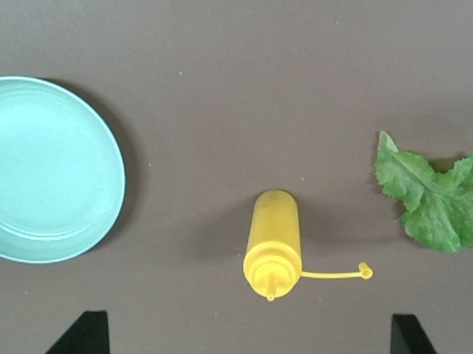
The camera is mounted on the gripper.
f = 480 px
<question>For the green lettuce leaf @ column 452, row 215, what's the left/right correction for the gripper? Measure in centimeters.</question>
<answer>19.3 cm to the right</answer>
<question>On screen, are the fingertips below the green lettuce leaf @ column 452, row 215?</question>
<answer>Yes</answer>
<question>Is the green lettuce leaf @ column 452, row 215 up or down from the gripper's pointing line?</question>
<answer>Down</answer>
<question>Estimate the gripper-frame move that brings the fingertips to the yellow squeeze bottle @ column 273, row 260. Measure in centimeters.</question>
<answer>0.3 cm to the right; 5.2 cm down; 21.0 cm forward</answer>
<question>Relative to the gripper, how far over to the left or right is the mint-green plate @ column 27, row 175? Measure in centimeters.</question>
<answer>25.8 cm to the left</answer>
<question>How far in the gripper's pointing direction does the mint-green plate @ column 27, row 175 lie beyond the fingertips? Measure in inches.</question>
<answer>13.5 in</answer>
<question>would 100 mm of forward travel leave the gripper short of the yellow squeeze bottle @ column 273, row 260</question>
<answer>Yes</answer>
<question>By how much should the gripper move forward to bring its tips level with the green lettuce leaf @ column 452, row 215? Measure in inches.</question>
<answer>13.6 in</answer>
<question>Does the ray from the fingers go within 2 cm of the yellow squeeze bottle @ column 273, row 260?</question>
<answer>No</answer>
